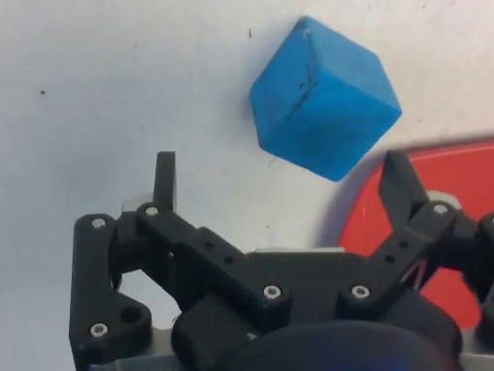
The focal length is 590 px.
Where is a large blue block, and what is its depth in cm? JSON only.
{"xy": [324, 101], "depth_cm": 26.4}
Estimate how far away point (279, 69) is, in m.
0.29
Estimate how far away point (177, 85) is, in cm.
31.7
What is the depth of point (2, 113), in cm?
32.7
